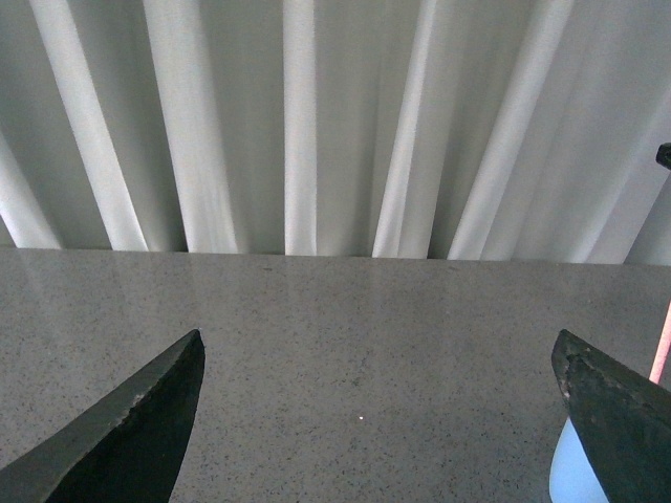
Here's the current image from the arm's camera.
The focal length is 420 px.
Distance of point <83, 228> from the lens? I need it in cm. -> Approximately 67.3 centimeters
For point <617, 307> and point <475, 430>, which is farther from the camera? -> Point <617, 307>
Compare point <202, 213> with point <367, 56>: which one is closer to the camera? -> Point <367, 56>
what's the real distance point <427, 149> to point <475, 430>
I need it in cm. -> Approximately 34.4 centimeters
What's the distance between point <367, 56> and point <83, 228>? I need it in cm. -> Approximately 51.6 centimeters
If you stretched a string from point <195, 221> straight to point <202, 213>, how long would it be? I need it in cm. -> Approximately 2.1 centimeters
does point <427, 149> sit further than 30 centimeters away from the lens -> Yes
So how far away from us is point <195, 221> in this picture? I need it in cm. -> Approximately 62.8 centimeters
